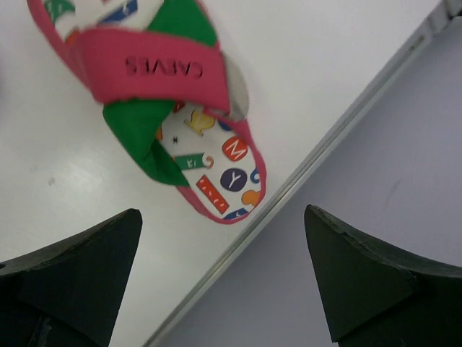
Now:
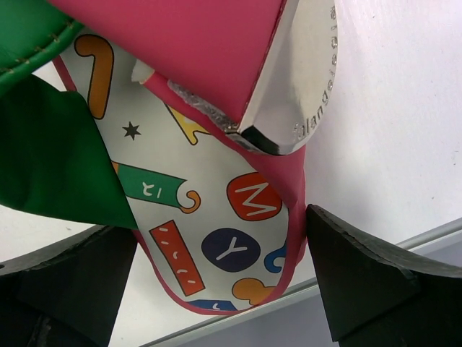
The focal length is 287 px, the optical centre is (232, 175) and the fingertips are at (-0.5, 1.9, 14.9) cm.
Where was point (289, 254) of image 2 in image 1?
[260, 170]
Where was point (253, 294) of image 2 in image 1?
[252, 199]
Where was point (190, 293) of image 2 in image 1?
[223, 212]
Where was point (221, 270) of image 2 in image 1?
[233, 192]
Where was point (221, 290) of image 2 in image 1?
[237, 203]
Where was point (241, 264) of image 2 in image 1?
[241, 185]
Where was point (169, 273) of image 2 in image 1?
[210, 205]
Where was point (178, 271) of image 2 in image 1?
[214, 201]
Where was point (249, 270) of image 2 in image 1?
[245, 187]
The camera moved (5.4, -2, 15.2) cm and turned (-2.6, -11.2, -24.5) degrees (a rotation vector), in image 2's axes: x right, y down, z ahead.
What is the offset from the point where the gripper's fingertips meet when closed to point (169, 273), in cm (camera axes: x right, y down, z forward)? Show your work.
Match in image 1: (210, 205)
Lens distortion: small
Without the rotation = (210, 205) rotated by (2.6, 11.2, 24.5) degrees = (257, 192)
Disparity in x = 257 - 169 = 88 px
Pixels from centre = 257 - 232 = 25 px
Depth = (focal length * move right - pixels from centre * move ahead) / disparity = (287 * 5.4 - 25 * 15.2) / 88 = (1549.8 - 380) / 88 = 1169.8 / 88 = 13.3 cm
Right of the camera = (x - centre x) * depth / focal length = (169 - 232) * 13.3 / 287 = -2.9 cm
Down from the camera = (y - centre y) * depth / focal length = (273 - 175) * 13.3 / 287 = 4.5 cm
From the fingertips = (right, down, depth) - fingertips = (-2.9, 4.5, 13.3) - (-0.5, 1.9, 14.9) = (-2.4, 2.6, -1.6) cm
If I closed now, would that point be between the fingertips? maybe
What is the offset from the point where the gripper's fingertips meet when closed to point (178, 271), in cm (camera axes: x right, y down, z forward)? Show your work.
Match in image 1: (214, 201)
Lens distortion: small
Without the rotation = (214, 201) rotated by (2.6, 11.2, 24.5) degrees = (262, 190)
Disparity in x = 262 - 178 = 84 px
Pixels from centre = 262 - 232 = 30 px
Depth = (focal length * move right - pixels from centre * move ahead) / disparity = (287 * 5.4 - 30 * 15.2) / 84 = (1549.8 - 456) / 84 = 1093.8 / 84 = 13.0 cm
Right of the camera = (x - centre x) * depth / focal length = (178 - 232) * 13.0 / 287 = -2.4 cm
Down from the camera = (y - centre y) * depth / focal length = (271 - 175) * 13.0 / 287 = 4.3 cm
From the fingertips = (right, down, depth) - fingertips = (-2.4, 4.3, 13.0) - (-0.5, 1.9, 14.9) = (-1.9, 2.4, -1.9) cm
If I closed now, would that point be between the fingertips? maybe
